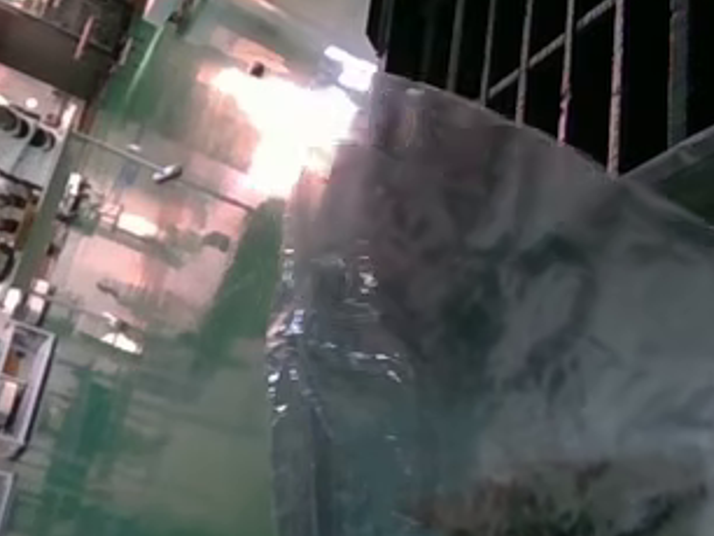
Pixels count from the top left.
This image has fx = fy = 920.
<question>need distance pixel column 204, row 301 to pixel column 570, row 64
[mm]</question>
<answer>approx 3927 millimetres</answer>
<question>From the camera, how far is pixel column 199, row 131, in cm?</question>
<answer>Around 536.3 centimetres.</answer>
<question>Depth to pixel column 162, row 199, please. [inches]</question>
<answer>Looks like 221.4 inches.</answer>
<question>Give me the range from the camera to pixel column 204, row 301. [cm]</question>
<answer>Pixel column 204, row 301 sits about 436.9 centimetres away.</answer>
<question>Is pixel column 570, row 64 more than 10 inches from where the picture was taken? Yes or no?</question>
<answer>yes</answer>
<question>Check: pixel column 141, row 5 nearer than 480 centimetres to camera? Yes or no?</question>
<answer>no</answer>
